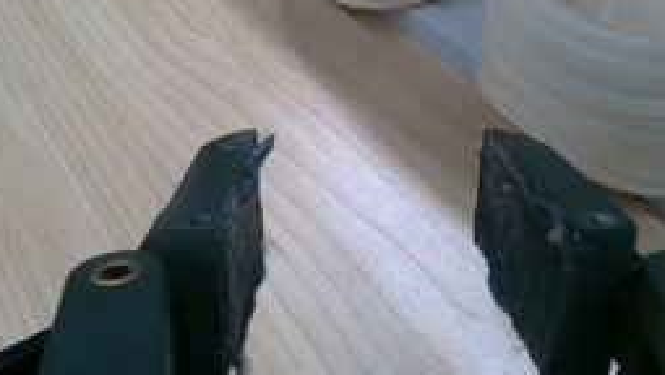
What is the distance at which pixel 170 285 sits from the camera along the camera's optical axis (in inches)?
2.96

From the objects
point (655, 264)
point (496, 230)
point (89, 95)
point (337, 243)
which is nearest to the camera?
point (655, 264)

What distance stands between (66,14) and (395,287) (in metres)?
0.203

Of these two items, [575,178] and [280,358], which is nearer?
[575,178]

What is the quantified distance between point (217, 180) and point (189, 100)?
14.4 centimetres

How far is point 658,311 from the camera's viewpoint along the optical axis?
68 millimetres

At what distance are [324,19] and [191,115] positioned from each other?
6.9 cm

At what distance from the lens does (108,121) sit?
0.728 feet

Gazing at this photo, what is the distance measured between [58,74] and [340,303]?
0.162 meters

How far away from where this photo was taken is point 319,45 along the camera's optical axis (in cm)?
22.6

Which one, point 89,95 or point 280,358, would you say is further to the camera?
point 89,95

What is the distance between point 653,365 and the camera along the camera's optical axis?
0.071 metres

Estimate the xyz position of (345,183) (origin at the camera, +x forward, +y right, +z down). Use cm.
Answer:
(19.2, 0.4, -0.2)

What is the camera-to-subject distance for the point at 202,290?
2.98 inches

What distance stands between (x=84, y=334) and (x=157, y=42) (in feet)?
0.661

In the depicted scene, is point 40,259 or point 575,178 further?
point 40,259

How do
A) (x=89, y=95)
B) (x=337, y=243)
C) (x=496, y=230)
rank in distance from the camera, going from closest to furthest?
(x=496, y=230) → (x=337, y=243) → (x=89, y=95)

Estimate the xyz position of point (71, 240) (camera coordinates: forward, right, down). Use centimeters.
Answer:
(19.6, -9.0, 1.8)

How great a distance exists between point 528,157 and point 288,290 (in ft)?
0.332

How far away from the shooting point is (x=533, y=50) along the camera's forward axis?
0.139 m

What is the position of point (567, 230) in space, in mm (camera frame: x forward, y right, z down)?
(76, 31, 6)

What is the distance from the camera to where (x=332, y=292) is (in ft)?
0.568

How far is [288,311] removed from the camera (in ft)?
0.566
